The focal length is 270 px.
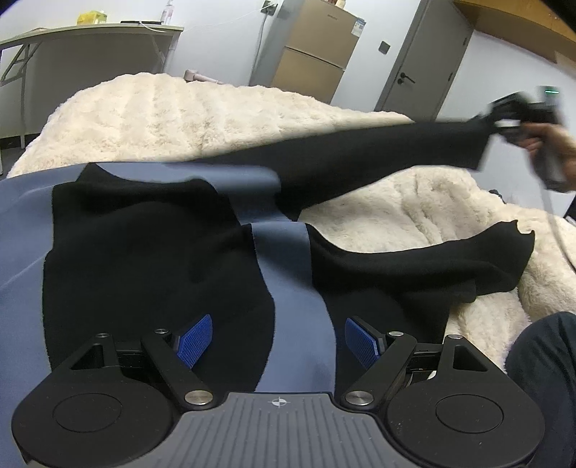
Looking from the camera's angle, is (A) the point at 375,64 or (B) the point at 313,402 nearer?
(B) the point at 313,402

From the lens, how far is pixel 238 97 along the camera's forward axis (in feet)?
2.215

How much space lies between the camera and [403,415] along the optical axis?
52 millimetres

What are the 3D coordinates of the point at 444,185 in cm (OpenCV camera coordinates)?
(35.0, -15.2, 47.9)

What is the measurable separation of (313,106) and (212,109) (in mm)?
506

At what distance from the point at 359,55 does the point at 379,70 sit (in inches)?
9.69

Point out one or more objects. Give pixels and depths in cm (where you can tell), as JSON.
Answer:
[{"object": "dark-trousered leg", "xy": [544, 364]}, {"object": "black-and-blue garment", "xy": [151, 259]}, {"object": "cream fleece-covered bed", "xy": [202, 115], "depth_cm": 41.3}]

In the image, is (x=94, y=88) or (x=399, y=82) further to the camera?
(x=399, y=82)

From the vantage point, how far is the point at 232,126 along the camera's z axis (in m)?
0.405

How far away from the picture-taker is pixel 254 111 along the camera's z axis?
20.79 inches

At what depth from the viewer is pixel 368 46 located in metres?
1.511

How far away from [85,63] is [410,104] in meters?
2.548

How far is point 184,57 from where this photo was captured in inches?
47.51

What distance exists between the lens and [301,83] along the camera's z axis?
4.050 ft

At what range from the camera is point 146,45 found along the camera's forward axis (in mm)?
1044

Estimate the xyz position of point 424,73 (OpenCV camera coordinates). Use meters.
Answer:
(1.328, -1.672, 1.754)

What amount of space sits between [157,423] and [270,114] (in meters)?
0.603

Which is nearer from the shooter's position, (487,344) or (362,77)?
(487,344)
